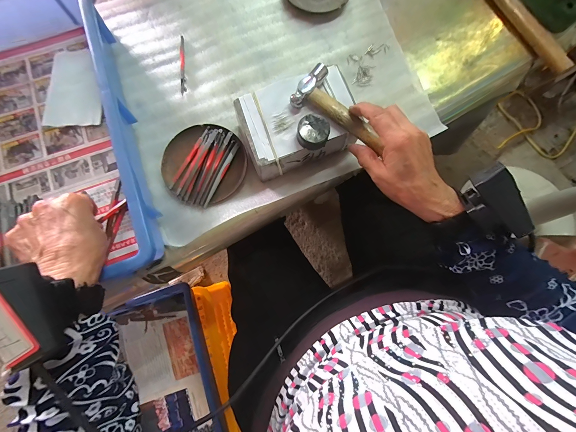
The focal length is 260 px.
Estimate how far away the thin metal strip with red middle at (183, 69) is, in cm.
40.1
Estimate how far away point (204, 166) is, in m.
0.351
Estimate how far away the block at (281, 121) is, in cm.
35.4
